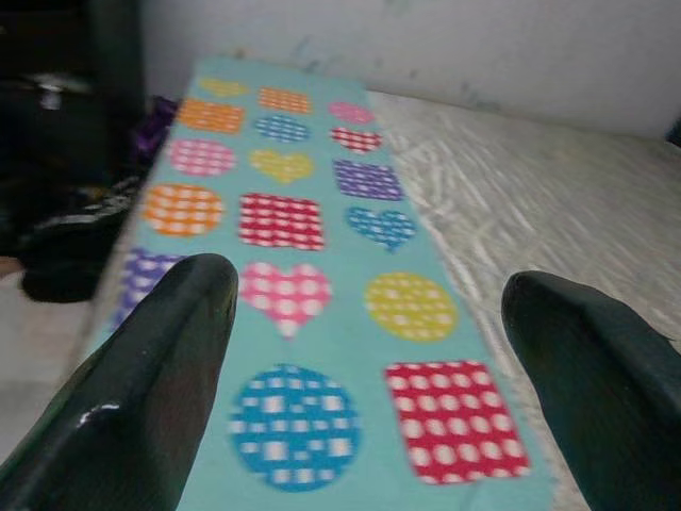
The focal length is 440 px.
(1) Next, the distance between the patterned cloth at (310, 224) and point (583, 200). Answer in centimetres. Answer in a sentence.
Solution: The actual distance between the patterned cloth at (310, 224) and point (583, 200) is close to 69.8 centimetres.
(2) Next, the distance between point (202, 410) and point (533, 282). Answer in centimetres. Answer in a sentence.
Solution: The actual distance between point (202, 410) and point (533, 282) is close to 7.2 centimetres.
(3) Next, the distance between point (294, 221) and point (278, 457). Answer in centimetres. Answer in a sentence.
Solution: The actual distance between point (294, 221) and point (278, 457) is close to 38.6 centimetres.
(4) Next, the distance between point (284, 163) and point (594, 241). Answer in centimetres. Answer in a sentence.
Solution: The actual distance between point (284, 163) and point (594, 241) is close to 64.4 centimetres.
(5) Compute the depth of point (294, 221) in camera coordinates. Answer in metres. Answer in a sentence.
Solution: The range from the camera to point (294, 221) is 0.702 metres.
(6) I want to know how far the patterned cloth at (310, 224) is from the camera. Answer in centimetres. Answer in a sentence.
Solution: The patterned cloth at (310, 224) appears at a camera distance of 70.7 centimetres.
